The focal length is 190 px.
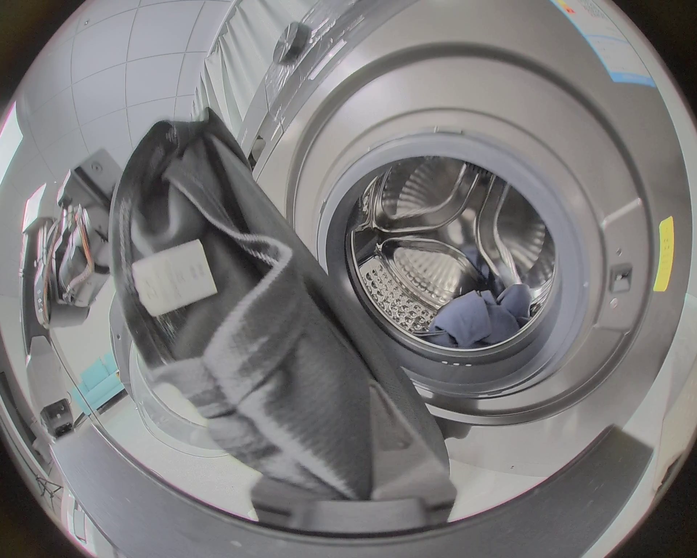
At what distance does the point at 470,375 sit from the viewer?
21.8 centimetres

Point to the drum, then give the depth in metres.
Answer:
(478, 316), 0.282 metres

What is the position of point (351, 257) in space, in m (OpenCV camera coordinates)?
(0.005, -0.037, 0.335)

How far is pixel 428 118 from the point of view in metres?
0.114

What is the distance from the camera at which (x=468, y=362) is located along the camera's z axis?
0.245 meters

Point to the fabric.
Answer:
(277, 348)

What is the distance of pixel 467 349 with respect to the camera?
0.266 m

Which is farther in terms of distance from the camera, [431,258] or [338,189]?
[431,258]

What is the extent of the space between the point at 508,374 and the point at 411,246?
15.35 inches

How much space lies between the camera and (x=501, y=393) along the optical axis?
16.7cm

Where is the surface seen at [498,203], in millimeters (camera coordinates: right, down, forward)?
(300, -150, 302)

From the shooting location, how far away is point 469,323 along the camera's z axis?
28.8cm

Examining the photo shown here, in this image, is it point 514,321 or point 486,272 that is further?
point 486,272

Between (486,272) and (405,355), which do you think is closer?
(405,355)

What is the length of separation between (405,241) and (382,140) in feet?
1.241

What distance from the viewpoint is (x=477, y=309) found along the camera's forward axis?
292 millimetres

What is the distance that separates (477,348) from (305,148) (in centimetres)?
37.7

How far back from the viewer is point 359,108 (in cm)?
14.1

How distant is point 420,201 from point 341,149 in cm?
30.9
